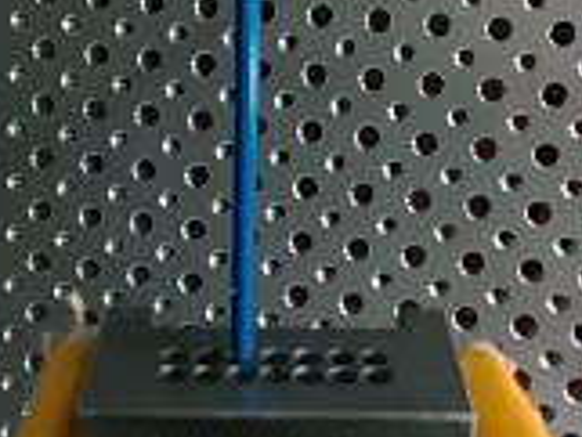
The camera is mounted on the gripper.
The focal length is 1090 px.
Operator: please estimate depth for point (16, 420)
Use centimetres.
Robot: roughly 42.5 cm
Operator: Where along the depth axis is point (66, 204), counting from the camera? Use centimetres.
Robot: roughly 40.3 cm
Operator: Tell me how far into the scene point (81, 157) sits, measured from the camera. Use centimetres.
Robot: roughly 39.8 cm
Operator: quick q: point (9, 55) under 20 cm from the cam? Answer yes or no.
Robot: no
Operator: Does the gap between the lens and point (381, 225) exceed 70 cm? Answer yes or no.
Robot: no
Operator: What's the distance to point (34, 135) from the camera position? Use centimetres.
Robot: roughly 40.0 cm
Operator: Distance from point (9, 55) to point (74, 196)? Use centimetres.
Robot: roughly 5.7 cm
Operator: Is point (74, 196) more distant from the camera than 70 cm? Answer yes or no.
Robot: no
